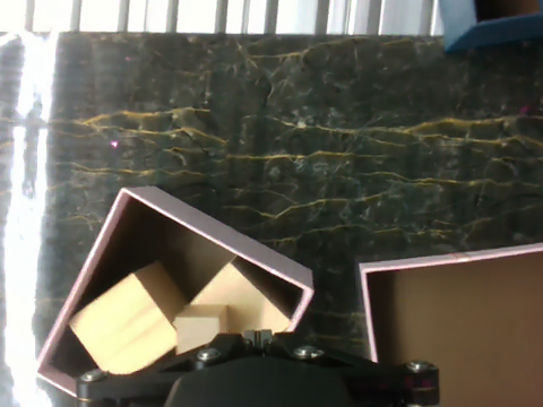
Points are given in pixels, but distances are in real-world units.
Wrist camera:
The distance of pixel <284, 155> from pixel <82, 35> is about 191 mm.
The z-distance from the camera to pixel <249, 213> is 415 mm.
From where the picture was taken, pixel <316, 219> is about 411 mm away.
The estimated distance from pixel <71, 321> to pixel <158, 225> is 98 mm.
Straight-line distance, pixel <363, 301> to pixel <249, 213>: 116 mm.
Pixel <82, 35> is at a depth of 414 mm.
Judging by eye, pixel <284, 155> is 410 mm from the camera.
